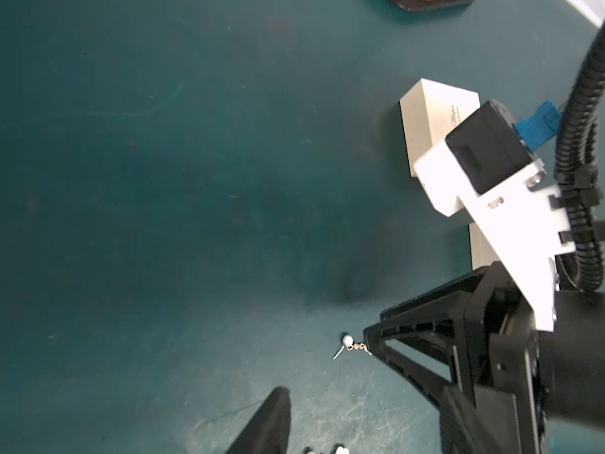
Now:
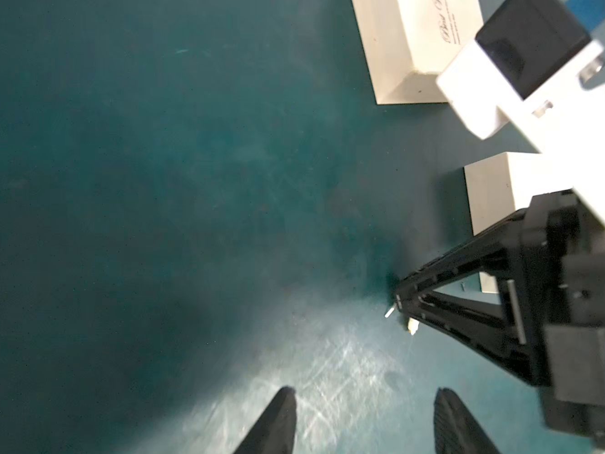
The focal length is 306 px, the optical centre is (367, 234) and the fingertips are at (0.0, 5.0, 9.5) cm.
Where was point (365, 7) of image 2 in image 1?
[408, 119]
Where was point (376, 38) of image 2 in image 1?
[414, 139]
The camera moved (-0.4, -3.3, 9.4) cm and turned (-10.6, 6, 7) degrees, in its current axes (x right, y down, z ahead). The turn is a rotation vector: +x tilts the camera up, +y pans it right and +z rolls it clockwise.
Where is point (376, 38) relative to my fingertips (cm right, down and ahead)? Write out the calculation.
Match in image 1: (414, 139)
Lens distortion: small
Without the rotation = (414, 139) rotated by (10.6, -6, -7) degrees = (368, 70)
Shift in y = 70 - 38 = 32 px
Pixels from centre = 70 - 234 = -164 px
Depth = (focal length * move down - pixels from centre * move ahead) / shift = (306 * (-3.3) - (-164) * 9.4) / 32 = (-1009.8 - (-1541.6)) / 32 = 531.8 / 32 = 16.6 cm
Right of the camera: about 0.5 cm
Down from the camera: about -9.9 cm
Offset = (right, down, depth) - fingertips = (0.5, -9.9, 16.6) - (0.0, 5.0, 9.5) = (0.5, -14.9, 7.1) cm
Would closing now pinch that exact spot? no
